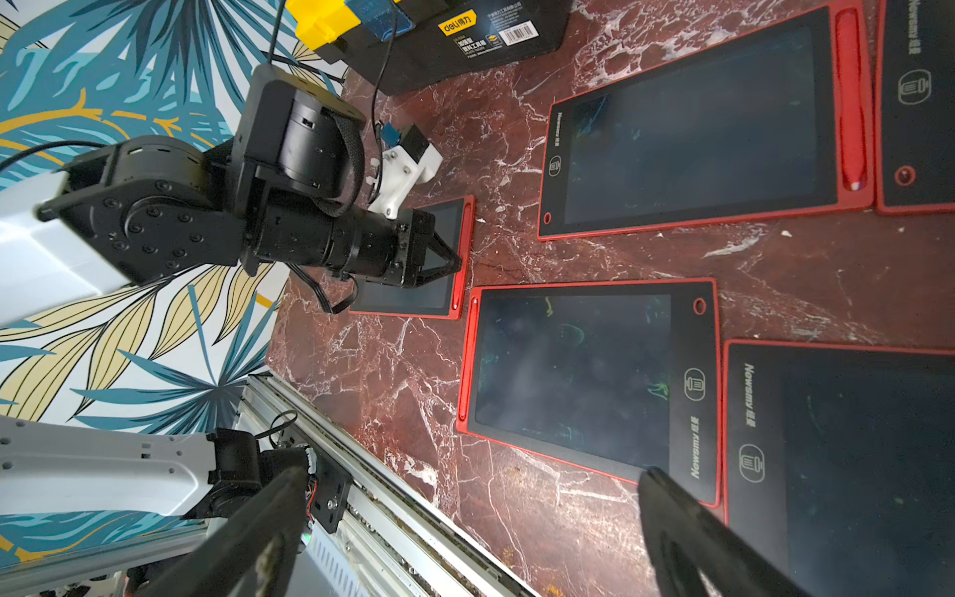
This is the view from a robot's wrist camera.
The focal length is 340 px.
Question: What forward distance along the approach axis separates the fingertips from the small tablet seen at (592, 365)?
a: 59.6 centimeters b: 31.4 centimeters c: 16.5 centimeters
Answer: c

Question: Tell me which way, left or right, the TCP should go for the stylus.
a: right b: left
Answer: a

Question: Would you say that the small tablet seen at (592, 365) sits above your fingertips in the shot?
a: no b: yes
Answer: b

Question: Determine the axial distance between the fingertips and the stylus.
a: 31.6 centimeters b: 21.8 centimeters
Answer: b

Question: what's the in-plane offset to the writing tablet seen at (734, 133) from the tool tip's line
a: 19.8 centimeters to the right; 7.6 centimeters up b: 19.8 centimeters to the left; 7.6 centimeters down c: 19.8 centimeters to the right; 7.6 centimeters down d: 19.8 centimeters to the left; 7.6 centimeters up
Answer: a

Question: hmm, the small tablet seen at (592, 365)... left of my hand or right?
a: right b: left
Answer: a

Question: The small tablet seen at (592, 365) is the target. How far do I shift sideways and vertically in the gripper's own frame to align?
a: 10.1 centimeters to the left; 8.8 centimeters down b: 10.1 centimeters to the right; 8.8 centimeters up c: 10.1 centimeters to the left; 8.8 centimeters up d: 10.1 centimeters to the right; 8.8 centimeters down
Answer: d

